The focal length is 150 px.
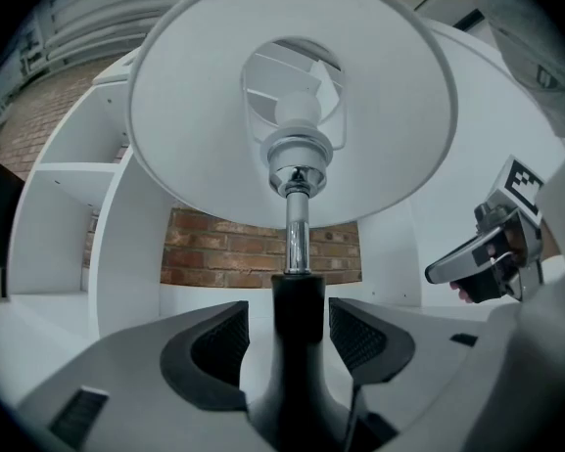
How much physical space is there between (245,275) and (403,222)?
0.56m

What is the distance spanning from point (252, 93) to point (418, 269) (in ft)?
2.18

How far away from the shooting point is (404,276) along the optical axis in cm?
38.8

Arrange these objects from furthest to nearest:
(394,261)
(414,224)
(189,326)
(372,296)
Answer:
1. (372,296)
2. (394,261)
3. (414,224)
4. (189,326)

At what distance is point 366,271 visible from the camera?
1.764 feet

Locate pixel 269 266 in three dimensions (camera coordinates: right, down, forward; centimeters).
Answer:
(-4.3, 13.7, 48.8)

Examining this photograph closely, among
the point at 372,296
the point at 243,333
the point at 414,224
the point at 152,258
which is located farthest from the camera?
the point at 372,296

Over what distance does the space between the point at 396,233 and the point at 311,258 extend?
324 mm

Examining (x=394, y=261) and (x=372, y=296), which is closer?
(x=394, y=261)

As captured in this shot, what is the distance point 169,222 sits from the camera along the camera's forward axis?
15.84 inches

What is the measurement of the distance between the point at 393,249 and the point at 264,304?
463mm

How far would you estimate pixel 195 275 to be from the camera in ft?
1.30

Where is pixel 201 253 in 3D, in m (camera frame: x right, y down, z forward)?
(-0.248, 0.086, 0.418)

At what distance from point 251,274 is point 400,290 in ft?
1.66

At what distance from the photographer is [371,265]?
0.52m

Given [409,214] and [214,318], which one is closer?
[214,318]

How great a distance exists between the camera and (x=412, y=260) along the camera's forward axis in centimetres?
37.2

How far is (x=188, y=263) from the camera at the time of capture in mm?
397

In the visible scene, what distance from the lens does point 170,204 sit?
0.34m

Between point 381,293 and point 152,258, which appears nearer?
point 152,258

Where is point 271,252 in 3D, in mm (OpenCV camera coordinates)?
(-37, 93, 503)

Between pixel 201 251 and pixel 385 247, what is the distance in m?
0.63

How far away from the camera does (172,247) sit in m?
0.39
